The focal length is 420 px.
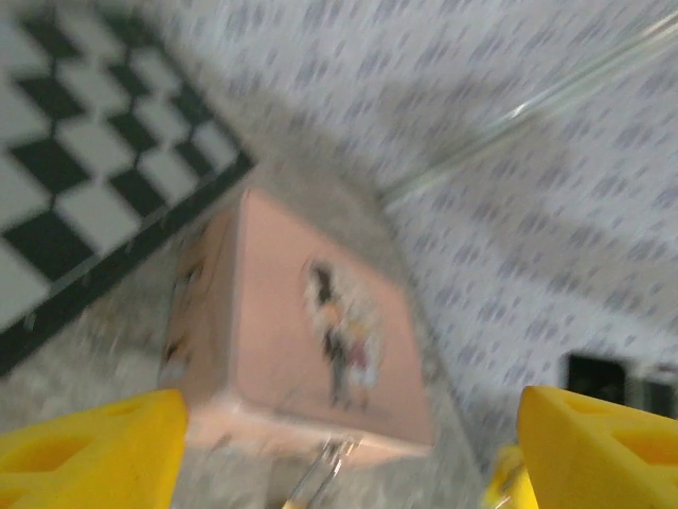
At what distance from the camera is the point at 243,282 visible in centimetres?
28.1

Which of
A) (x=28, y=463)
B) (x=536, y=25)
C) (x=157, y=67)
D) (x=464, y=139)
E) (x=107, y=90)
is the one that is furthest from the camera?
(x=464, y=139)

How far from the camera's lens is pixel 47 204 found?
0.242 m

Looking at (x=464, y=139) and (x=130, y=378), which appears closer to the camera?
(x=130, y=378)

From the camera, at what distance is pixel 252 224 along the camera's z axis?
31.8 cm

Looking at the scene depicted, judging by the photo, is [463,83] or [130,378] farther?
[463,83]

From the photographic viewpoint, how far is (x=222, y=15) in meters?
0.433

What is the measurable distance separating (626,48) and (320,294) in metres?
0.685

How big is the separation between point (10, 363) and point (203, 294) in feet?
0.405

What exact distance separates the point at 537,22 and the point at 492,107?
17.0 centimetres

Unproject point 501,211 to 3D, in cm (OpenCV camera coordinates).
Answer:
(29.2, -8.1, 77.0)

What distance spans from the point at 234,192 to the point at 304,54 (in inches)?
7.78

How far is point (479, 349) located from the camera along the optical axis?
75.8 cm

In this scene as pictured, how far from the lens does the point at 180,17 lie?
0.419 metres

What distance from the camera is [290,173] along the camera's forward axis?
586mm

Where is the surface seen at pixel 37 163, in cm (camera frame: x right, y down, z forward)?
(-18.5, -5.5, 24.8)

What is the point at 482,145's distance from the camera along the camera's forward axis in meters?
0.789

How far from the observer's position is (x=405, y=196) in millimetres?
877

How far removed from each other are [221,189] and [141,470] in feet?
1.077

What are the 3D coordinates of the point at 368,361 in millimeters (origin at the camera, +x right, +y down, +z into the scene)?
(21, 92, 364)

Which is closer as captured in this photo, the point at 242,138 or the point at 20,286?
the point at 20,286

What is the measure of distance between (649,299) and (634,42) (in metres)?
0.413

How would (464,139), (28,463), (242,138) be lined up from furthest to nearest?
(464,139) > (242,138) > (28,463)
